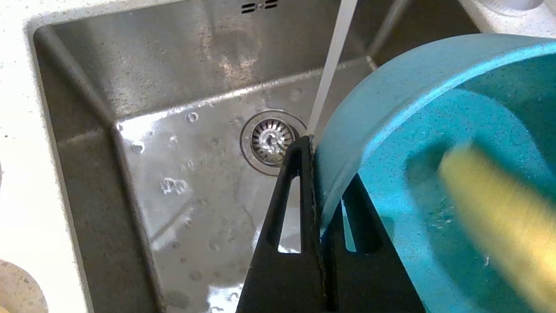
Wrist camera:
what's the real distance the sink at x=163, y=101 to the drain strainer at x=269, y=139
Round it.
Roughly 18 centimetres
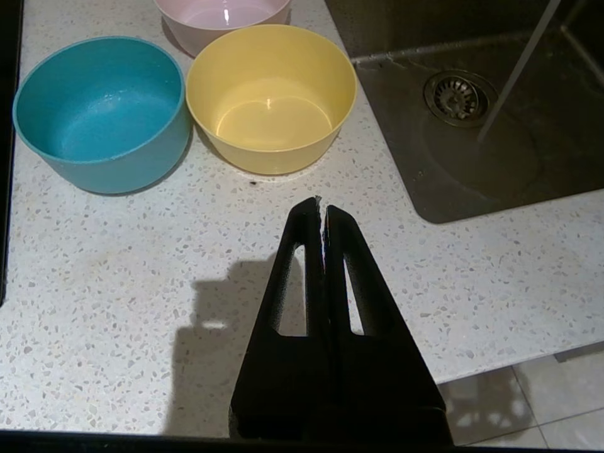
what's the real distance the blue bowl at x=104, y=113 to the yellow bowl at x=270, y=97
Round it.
Roughly 14 centimetres
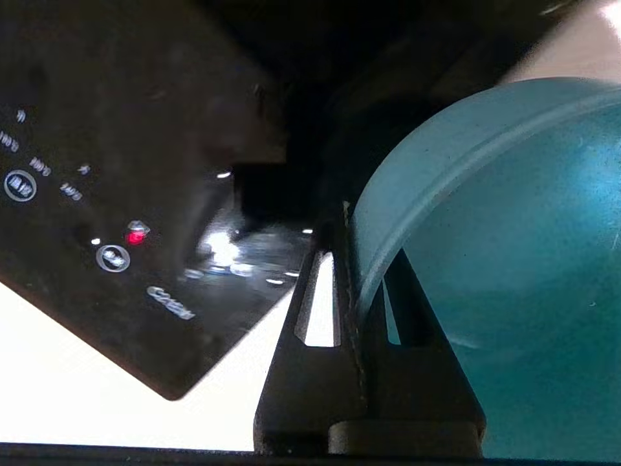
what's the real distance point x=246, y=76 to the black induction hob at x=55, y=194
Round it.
Roughly 10 centimetres
